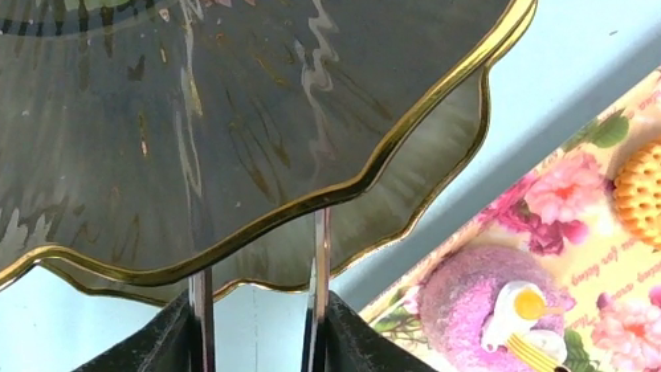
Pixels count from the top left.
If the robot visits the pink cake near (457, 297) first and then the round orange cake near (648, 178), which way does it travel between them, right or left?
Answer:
Right.
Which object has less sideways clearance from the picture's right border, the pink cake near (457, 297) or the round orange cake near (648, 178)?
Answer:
The round orange cake.
